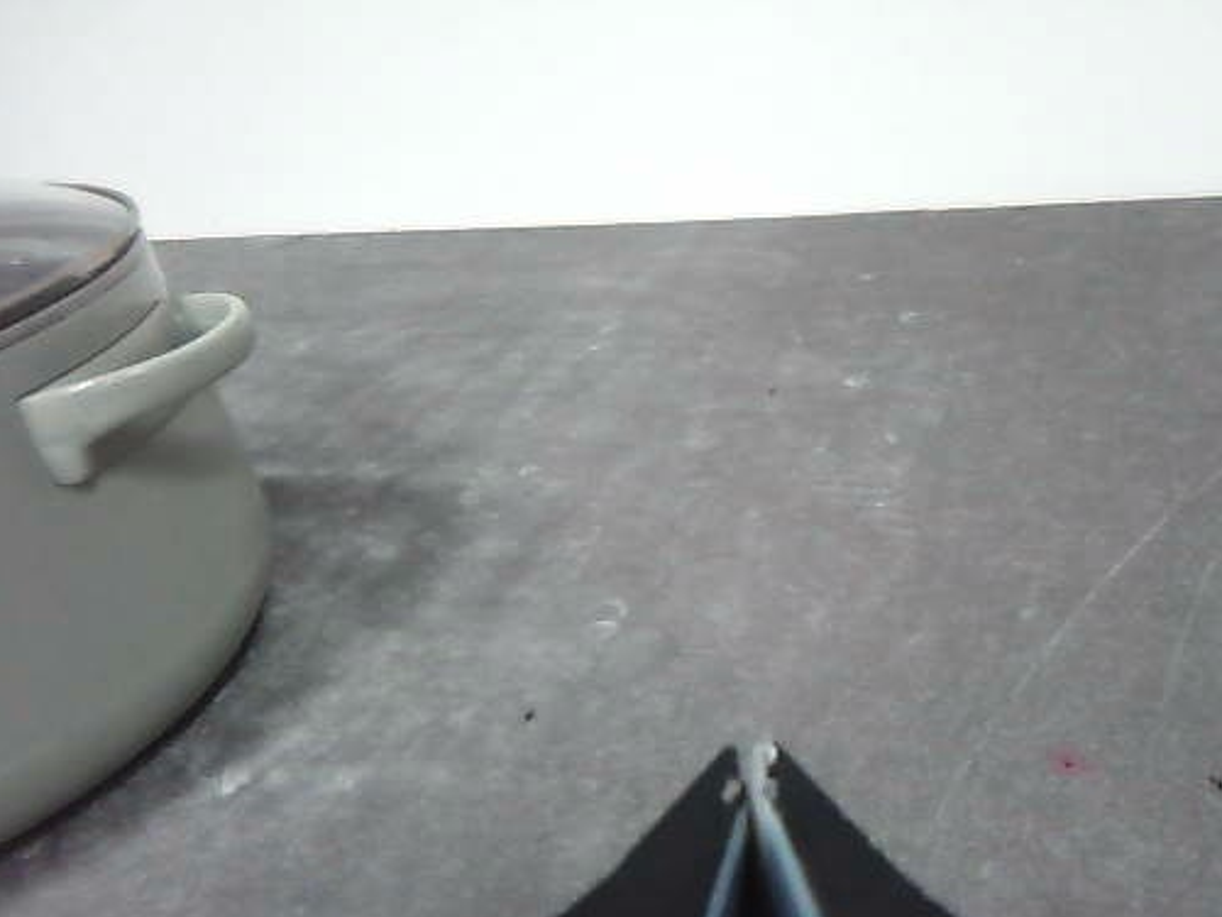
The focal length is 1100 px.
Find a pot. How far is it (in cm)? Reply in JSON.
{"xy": [111, 546], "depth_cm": 29.4}
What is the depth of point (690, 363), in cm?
56.1
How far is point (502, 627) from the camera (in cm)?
37.9
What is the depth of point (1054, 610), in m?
0.356
